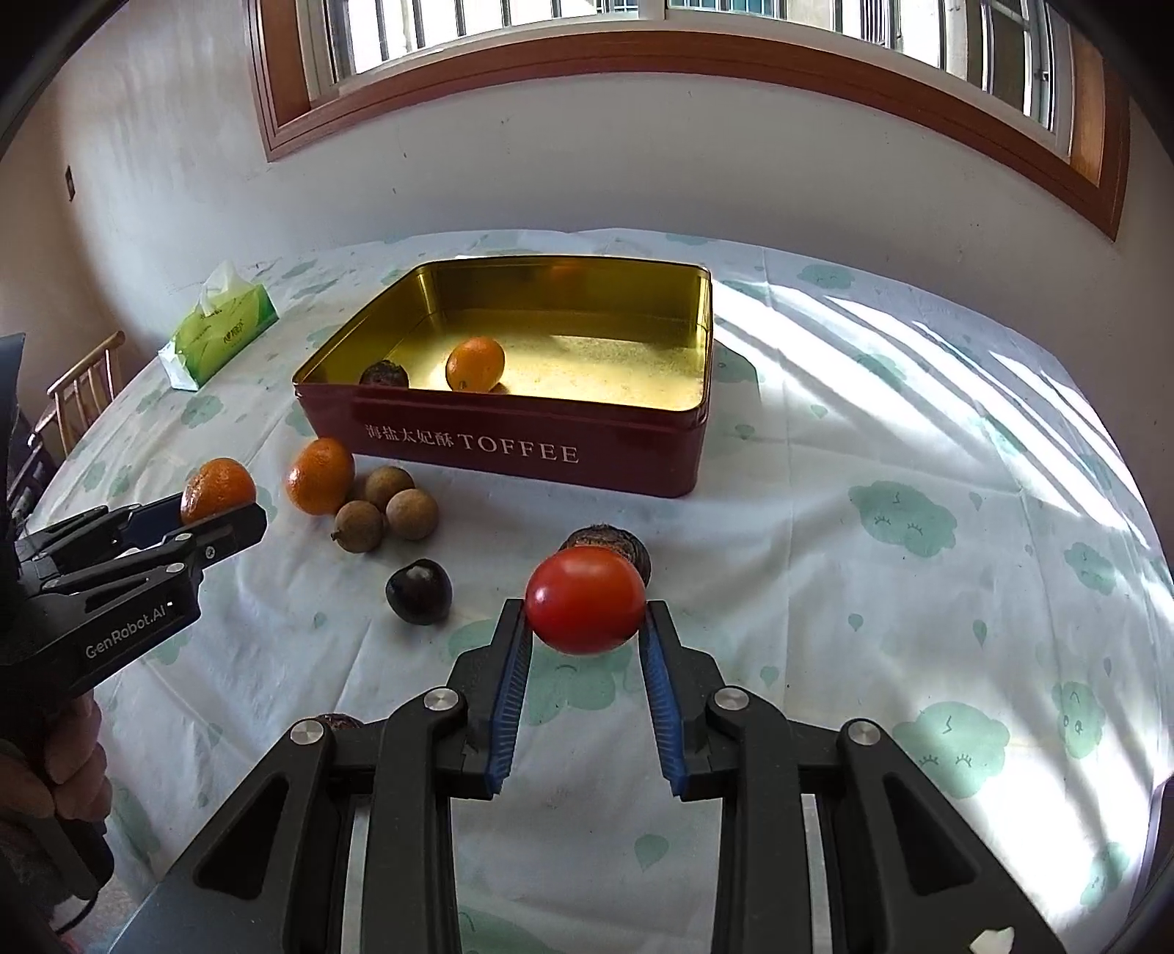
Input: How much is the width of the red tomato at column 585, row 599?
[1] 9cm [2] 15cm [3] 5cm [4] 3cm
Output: [4]
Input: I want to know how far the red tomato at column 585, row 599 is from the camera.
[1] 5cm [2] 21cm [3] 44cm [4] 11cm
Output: [4]
